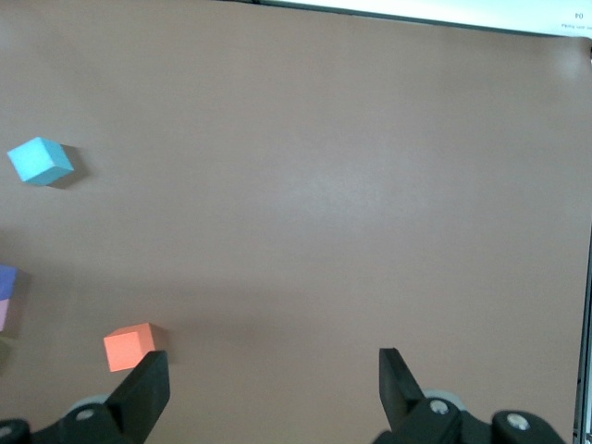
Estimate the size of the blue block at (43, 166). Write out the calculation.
Physical span: about 7.8 cm
Opposite edges: (30, 141), (51, 182)
Apparent span = sqrt((51 - 30)^2 + (182 - 141)^2) = 46 px
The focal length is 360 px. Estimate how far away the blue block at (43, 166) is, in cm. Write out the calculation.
Distance = focal length * physical span / apparent span = 360 * 7.8 / 46 = 61.0 cm
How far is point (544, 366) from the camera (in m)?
0.709
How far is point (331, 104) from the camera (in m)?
0.697
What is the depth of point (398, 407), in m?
0.122
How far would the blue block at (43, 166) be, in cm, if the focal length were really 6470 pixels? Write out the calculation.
Distance = focal length * physical span / apparent span = 6470 * 7.8 / 46 = 1097.1 cm
